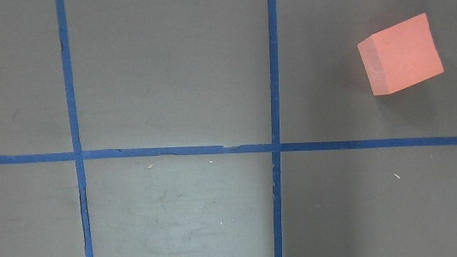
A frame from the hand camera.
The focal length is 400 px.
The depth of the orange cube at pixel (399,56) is 41.1 cm.
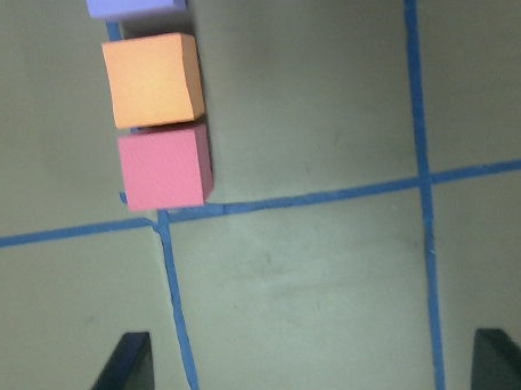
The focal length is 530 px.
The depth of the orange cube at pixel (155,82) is 38.4 cm.
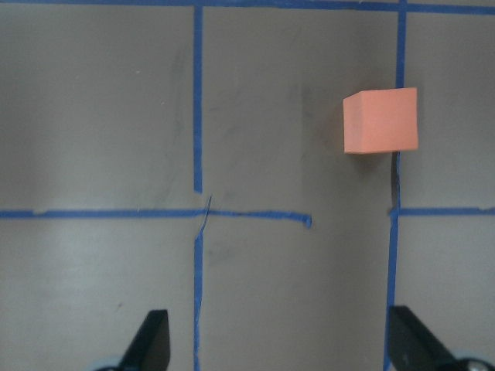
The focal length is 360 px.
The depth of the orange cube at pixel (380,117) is 36.4 cm.
